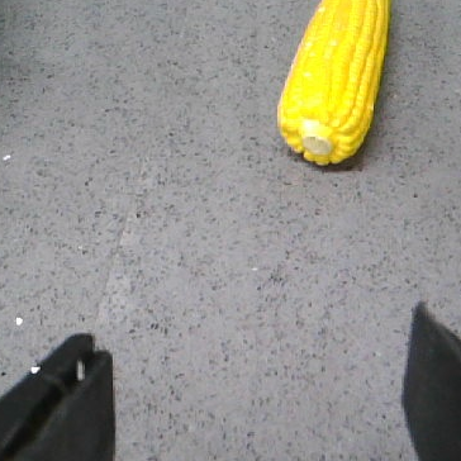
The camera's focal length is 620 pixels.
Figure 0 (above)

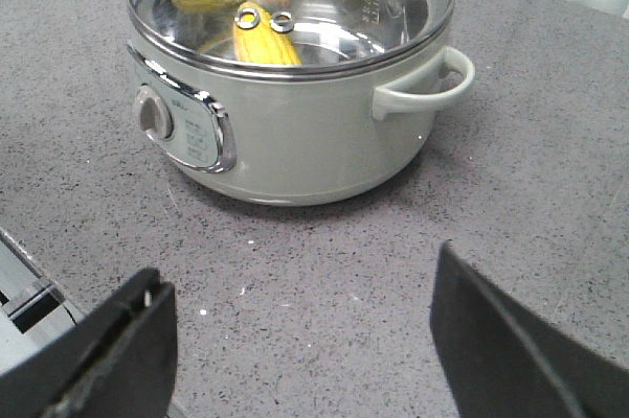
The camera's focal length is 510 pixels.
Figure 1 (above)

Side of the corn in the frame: left.
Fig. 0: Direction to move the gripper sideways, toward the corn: right.
